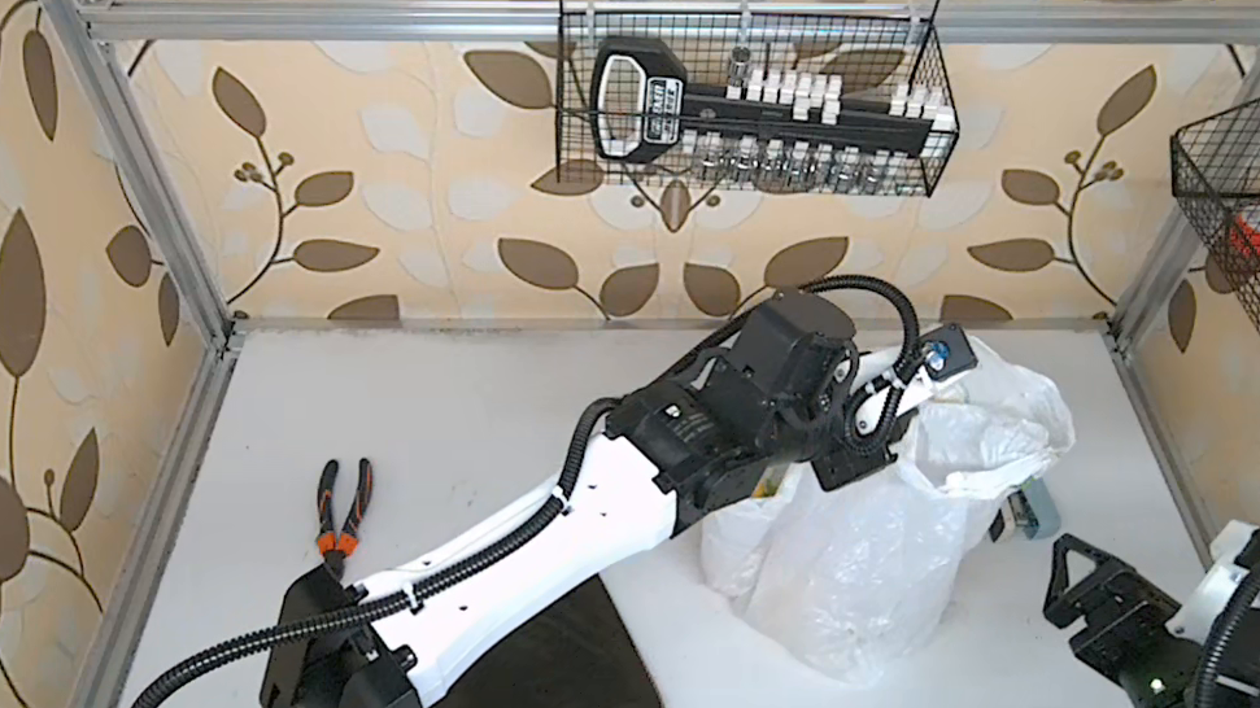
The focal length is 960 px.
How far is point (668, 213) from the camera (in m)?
1.138
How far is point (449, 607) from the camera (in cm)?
48.8
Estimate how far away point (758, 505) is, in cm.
78.3
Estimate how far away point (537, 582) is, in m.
0.509
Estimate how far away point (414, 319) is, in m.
1.262
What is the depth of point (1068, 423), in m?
0.803
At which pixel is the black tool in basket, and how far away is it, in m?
(644, 110), 0.866 m
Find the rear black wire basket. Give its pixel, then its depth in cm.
(844, 104), 83.1 cm
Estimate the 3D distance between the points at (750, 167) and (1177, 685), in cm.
55.6
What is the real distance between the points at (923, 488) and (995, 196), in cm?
53.3
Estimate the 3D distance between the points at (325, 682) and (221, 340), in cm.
86.4
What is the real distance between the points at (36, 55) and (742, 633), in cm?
88.5
